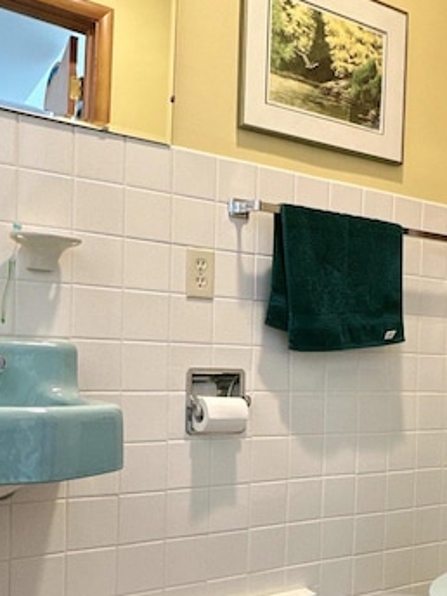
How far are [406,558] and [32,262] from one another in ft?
4.30

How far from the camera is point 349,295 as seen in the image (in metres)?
1.64

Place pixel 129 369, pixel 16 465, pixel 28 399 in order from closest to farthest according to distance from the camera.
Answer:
1. pixel 16 465
2. pixel 28 399
3. pixel 129 369

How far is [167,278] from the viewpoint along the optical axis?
4.91 ft

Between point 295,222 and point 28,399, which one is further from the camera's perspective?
point 295,222

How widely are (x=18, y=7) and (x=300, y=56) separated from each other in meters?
0.69

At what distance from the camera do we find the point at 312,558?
162 cm

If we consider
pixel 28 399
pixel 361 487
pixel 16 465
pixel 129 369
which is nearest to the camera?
pixel 16 465

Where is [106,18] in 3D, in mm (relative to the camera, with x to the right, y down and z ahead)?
(-254, -601, 1513)

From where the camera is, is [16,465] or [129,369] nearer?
[16,465]

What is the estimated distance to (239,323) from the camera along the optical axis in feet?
5.18

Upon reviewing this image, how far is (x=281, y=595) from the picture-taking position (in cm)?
154

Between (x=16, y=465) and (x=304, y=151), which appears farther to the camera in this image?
(x=304, y=151)

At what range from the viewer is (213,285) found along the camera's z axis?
155 centimetres

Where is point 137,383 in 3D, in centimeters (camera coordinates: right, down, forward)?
(-19, 20, 144)

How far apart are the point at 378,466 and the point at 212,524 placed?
53 centimetres

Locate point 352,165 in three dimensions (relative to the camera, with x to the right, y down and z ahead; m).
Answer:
(0.36, -0.35, 1.82)

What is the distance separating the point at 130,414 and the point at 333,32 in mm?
1136

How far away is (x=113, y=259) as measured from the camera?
1438mm

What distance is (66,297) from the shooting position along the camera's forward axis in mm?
1381

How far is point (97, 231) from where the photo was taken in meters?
1.43

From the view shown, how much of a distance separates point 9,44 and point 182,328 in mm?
690

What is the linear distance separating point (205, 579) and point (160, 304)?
669 mm
